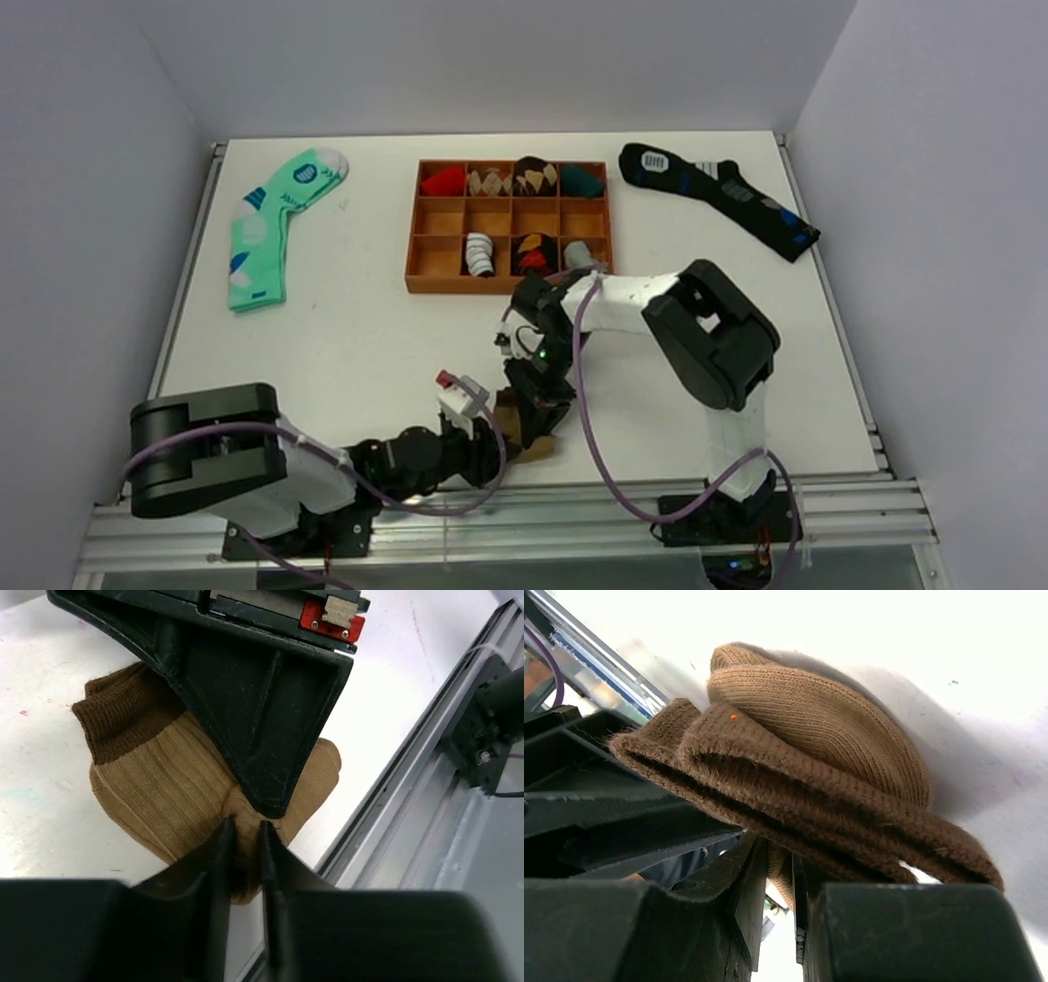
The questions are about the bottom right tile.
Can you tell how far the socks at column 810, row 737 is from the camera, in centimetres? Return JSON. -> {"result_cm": 7.6}
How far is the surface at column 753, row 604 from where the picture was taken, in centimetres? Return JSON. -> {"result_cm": 6.8}
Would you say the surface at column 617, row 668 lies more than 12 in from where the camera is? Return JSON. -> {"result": false}
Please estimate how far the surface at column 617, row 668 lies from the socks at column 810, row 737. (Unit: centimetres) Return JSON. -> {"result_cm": 20.3}
